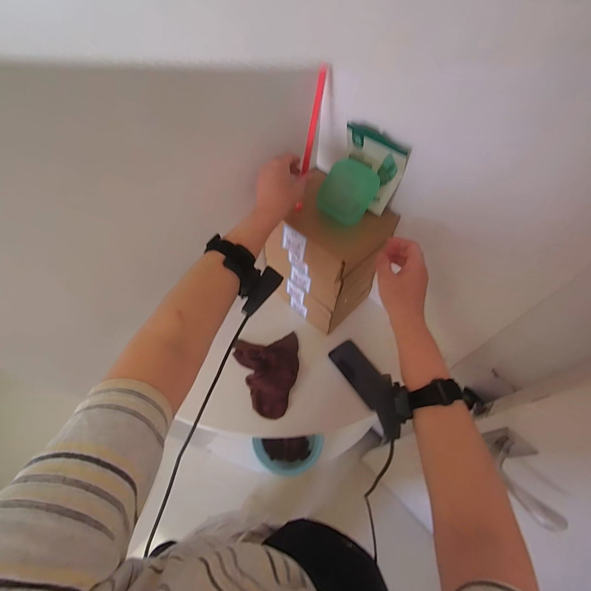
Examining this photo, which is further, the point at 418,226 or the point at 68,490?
the point at 418,226

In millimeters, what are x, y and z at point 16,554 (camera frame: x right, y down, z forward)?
(-153, 142, 159)

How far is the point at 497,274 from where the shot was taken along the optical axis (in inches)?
16.78

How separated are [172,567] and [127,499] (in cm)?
7.3

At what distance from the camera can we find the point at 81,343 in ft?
1.601

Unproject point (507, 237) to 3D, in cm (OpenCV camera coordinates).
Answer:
(30.2, -8.3, 41.5)

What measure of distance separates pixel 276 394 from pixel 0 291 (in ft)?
1.426

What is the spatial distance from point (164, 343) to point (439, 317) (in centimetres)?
42.9

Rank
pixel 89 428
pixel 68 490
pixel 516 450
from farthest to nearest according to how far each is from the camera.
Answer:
pixel 516 450
pixel 89 428
pixel 68 490

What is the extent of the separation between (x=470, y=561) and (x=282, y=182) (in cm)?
46.2

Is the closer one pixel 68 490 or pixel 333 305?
pixel 68 490

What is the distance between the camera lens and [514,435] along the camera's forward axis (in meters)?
0.472

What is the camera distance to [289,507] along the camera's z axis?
121.2 centimetres

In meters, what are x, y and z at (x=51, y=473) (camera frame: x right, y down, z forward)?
(-0.161, 0.118, 0.192)

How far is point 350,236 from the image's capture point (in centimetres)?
46.2

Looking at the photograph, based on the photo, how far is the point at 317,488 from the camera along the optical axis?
126.5 cm

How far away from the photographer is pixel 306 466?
1.230m

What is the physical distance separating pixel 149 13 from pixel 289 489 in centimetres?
145.2

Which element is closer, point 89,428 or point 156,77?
point 89,428

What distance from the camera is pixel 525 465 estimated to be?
46.3 cm

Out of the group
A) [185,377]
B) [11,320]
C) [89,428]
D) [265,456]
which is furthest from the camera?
[265,456]

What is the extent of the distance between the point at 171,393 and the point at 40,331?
0.916ft

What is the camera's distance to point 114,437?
219 millimetres
